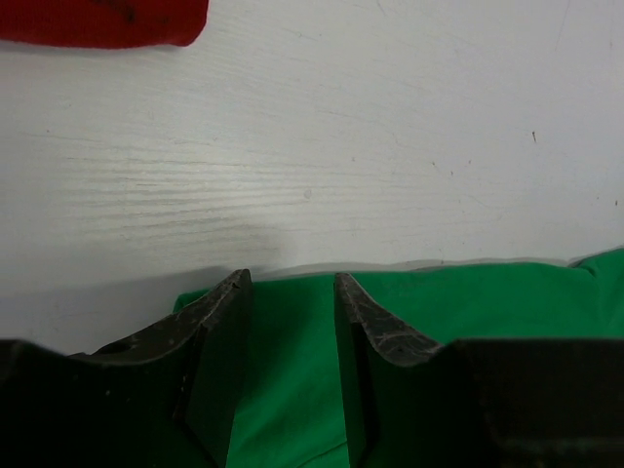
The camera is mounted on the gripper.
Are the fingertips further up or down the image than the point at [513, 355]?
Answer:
up
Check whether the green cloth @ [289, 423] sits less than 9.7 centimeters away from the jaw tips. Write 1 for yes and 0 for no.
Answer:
1
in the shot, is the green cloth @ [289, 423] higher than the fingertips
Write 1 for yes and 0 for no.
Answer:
0
